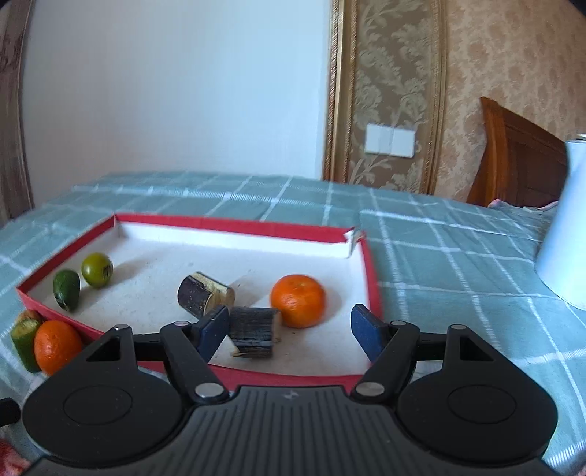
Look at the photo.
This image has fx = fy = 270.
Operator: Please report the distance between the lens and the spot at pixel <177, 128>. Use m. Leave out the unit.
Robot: 0.783
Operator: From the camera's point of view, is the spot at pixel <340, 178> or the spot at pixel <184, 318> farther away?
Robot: spot at pixel <340, 178>
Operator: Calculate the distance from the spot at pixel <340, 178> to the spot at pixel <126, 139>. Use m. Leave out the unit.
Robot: 0.740
